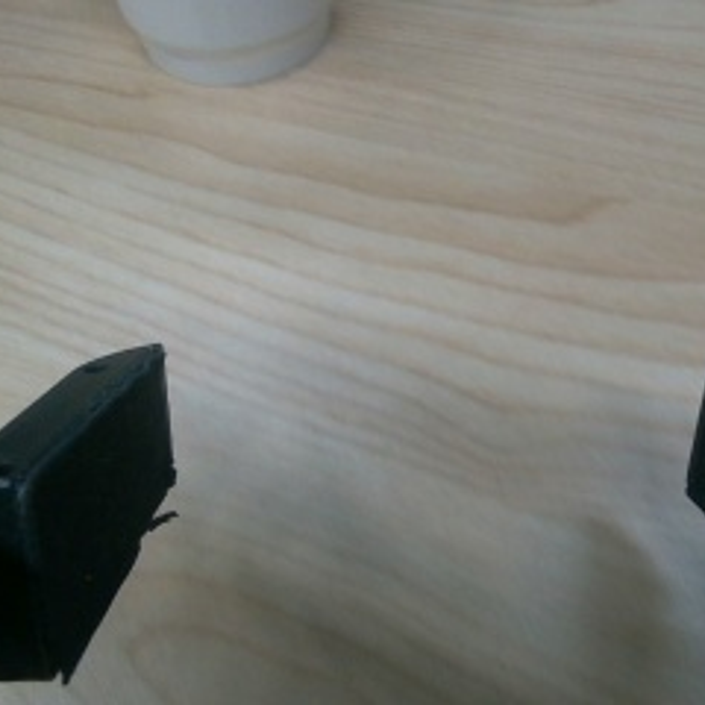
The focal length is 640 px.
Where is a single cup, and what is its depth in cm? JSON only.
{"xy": [221, 33], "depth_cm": 17.7}
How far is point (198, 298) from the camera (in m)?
0.145
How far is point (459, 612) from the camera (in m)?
0.106
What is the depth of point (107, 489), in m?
0.074
